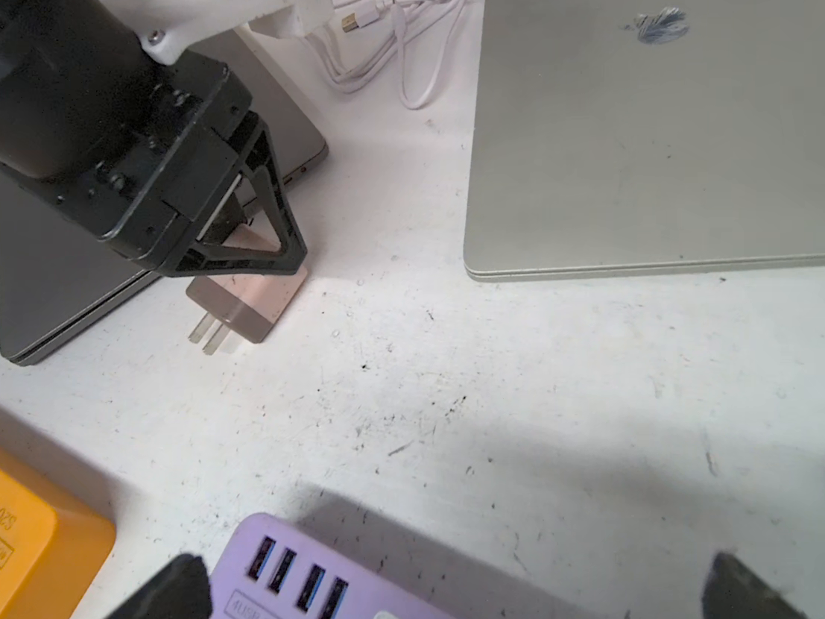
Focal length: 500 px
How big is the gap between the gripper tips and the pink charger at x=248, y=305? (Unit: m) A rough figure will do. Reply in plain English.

I estimate 0.19 metres.

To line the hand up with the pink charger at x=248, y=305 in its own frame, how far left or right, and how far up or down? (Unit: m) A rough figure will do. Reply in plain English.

Move 0.10 metres to the left and 0.03 metres down.

